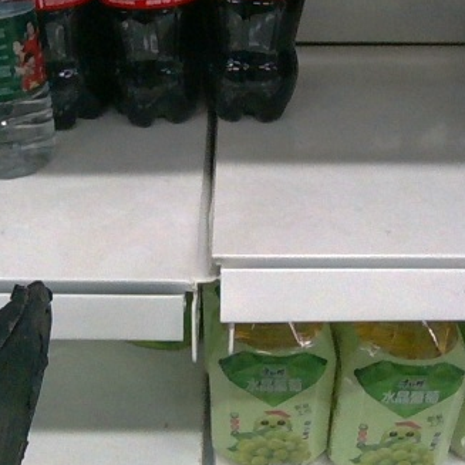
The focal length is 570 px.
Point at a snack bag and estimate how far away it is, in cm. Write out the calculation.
Location: (405, 370)
Edge pixels: (335, 399), (460, 405)
Span in pixels = √((460 − 335)² + (405 − 399)²) = 125 px
Physical span ≈ 9.1 cm
Distance from the camera = focal length × physical span / span in pixels = 570 × 9.1 / 125 = 41.5 cm
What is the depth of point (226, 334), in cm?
35.8
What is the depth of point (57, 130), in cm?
46.5
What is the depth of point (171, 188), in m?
0.40
